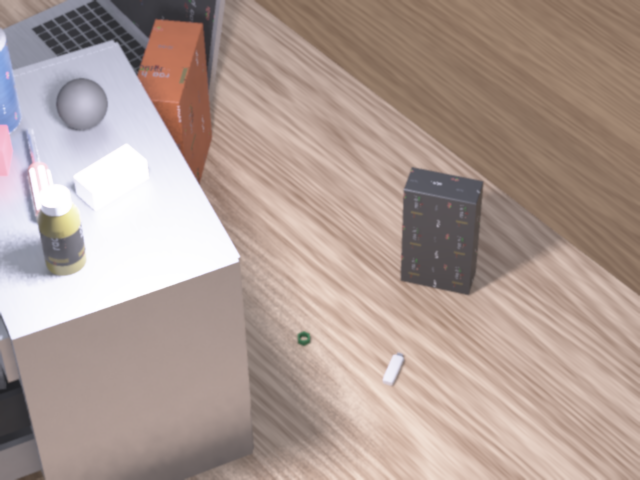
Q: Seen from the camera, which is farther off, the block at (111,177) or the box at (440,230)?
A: box
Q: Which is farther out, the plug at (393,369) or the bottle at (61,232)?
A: plug
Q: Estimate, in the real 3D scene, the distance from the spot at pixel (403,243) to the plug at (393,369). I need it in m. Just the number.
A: 0.16
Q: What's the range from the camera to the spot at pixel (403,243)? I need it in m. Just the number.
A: 2.08
